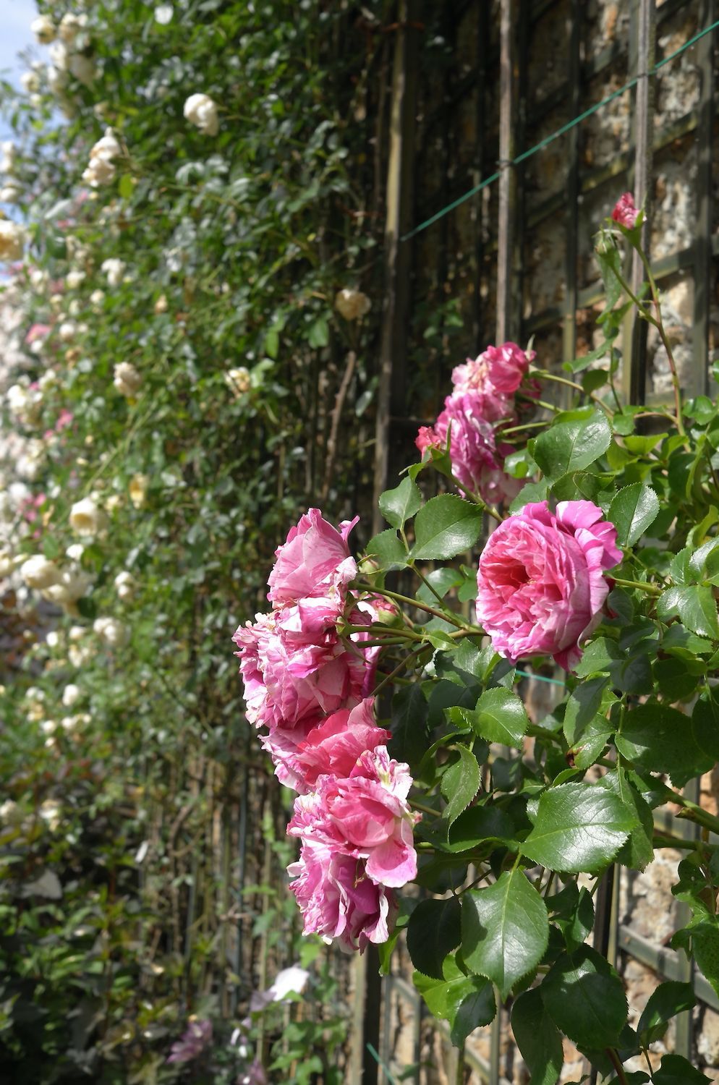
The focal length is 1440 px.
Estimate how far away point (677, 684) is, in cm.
76.9
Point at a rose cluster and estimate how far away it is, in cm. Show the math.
Pixel: (328, 737)
Endpoints: (301, 518), (360, 948)
Size in pixels = sqrt((360 - 301)**2 + (948 - 518)**2) = 434 px
True size ~ 22.9 cm
Distance from the camera = focal length * true size / size in pixels = 1440 * 22.9 / 434 = 76.0 cm
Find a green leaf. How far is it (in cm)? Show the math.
Pixel: (504, 930)
Endpoints: (502, 997), (510, 870)
Size in pixels = sqrt((510 - 502)**2 + (997 - 870)**2) = 127 px
True size ~ 6.2 cm
Distance from the camera = focal length * true size / size in pixels = 1440 * 6.2 / 127 = 70.3 cm
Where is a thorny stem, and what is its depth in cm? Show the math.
Pixel: (662, 338)
Endpoints: (641, 249), (682, 434)
Size in pixels = sqrt((682 - 641)**2 + (434 - 249)**2) = 189 px
True size ~ 12.3 cm
Distance from the camera = focal length * true size / size in pixels = 1440 * 12.3 / 189 = 93.7 cm
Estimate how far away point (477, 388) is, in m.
1.045
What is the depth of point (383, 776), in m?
0.733
